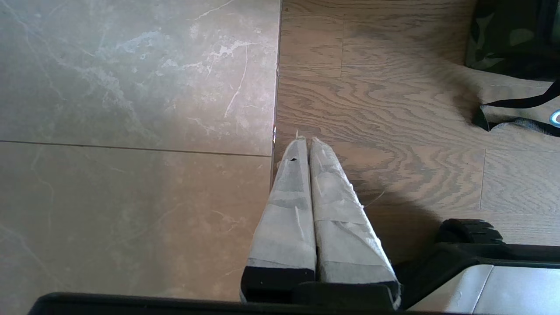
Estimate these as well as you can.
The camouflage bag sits forty-four centimetres from the camera.
